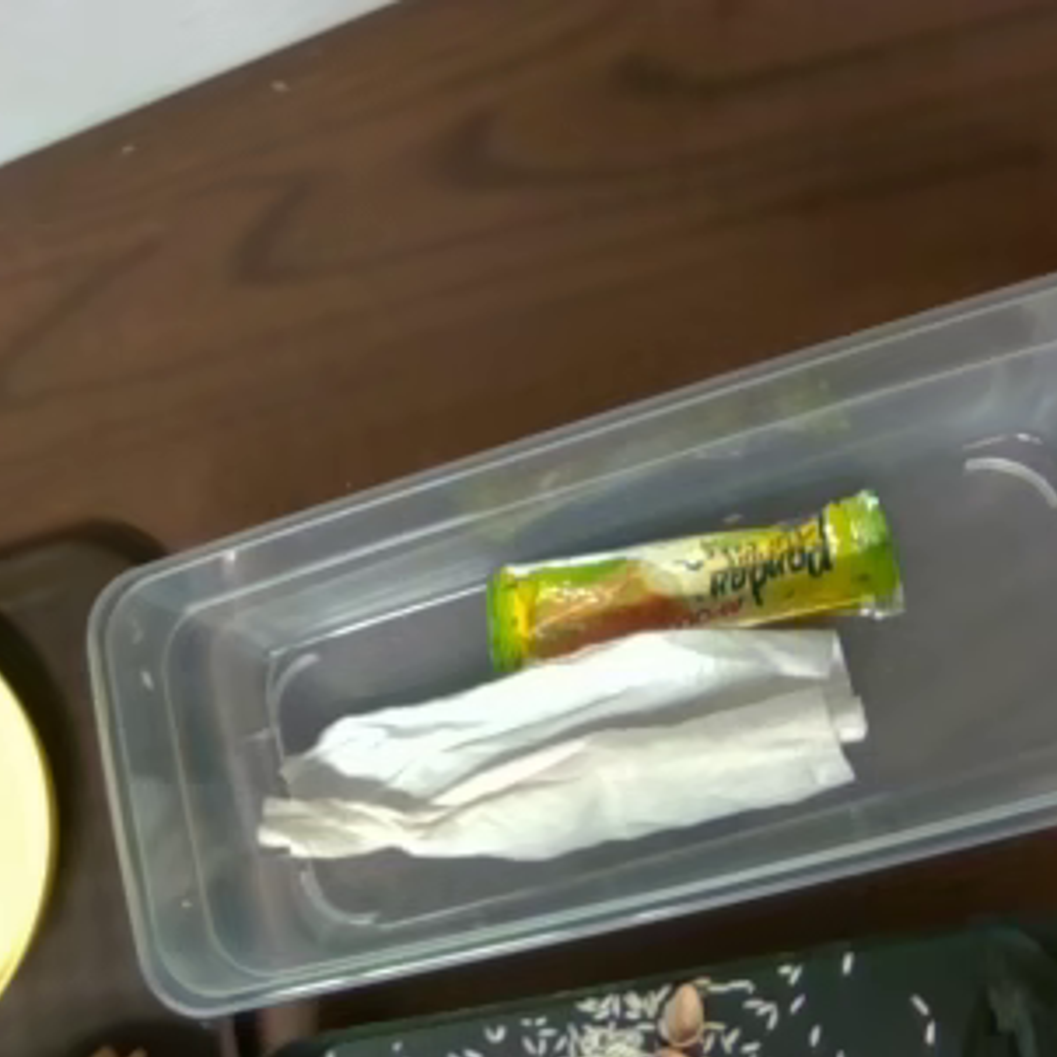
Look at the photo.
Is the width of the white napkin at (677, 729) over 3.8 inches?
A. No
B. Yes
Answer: A
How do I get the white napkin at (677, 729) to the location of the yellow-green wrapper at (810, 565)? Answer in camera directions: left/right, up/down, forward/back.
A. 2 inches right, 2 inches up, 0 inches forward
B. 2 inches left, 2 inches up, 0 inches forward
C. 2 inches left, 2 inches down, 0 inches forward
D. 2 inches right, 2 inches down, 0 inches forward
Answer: A
